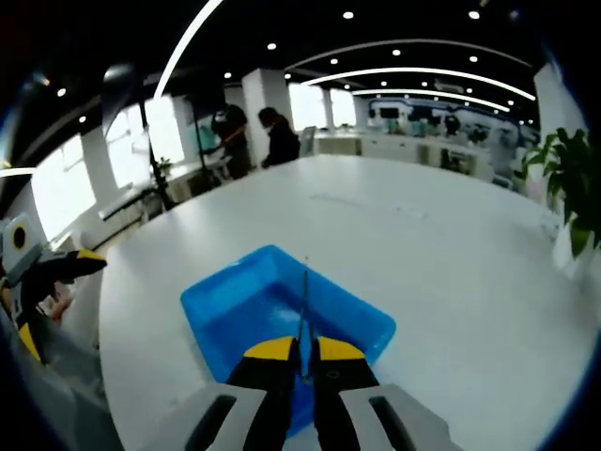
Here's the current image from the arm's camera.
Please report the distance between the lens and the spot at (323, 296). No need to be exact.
~7 in.
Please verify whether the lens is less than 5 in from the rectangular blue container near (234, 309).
No.
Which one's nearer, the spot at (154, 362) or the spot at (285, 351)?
The spot at (285, 351).
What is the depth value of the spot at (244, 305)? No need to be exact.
~9 in.
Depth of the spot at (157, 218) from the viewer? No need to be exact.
~23 in.
